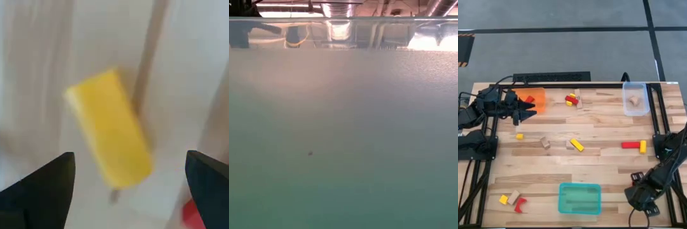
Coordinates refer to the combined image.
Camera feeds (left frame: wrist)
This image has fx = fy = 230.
(1) how far till the fingertips are even with the yellow block @ (110,128)
Use a full sentence.
Solution: The yellow block @ (110,128) lies ahead of the gripper tips, along the gripper axis, by 24 millimeters.
(2) I'm trying to aim at the yellow block @ (110,128) — tell me the sideways and up/down shift. Use a full sentence.
Solution: The gripper is lined up with the yellow block @ (110,128) once it moves 10 millimeters to the left and 8 millimeters up.
